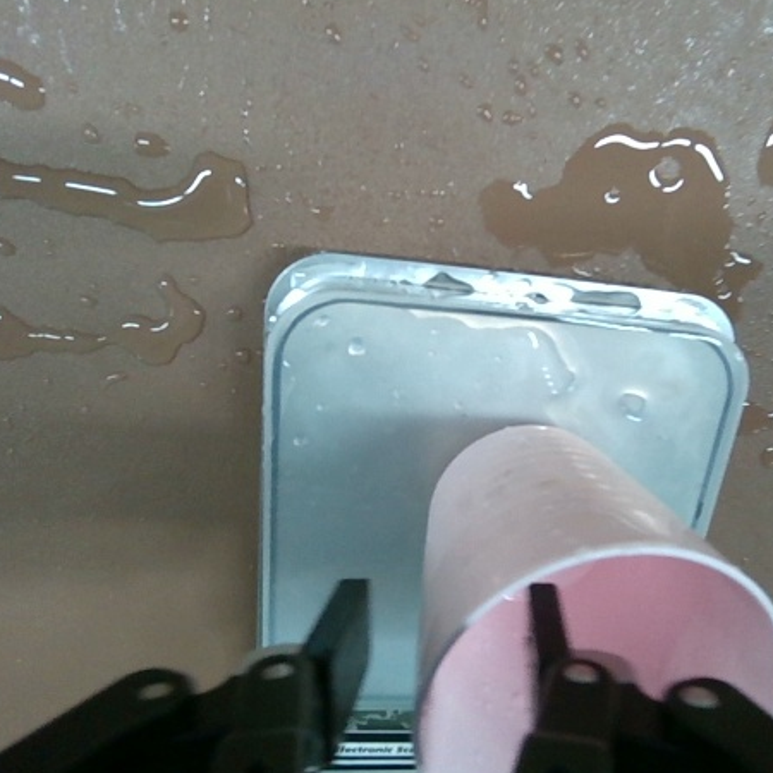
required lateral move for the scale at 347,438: left
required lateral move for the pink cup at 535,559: right
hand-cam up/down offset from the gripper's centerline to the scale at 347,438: up by 1.8 inches
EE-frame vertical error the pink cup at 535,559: up by 1.4 inches
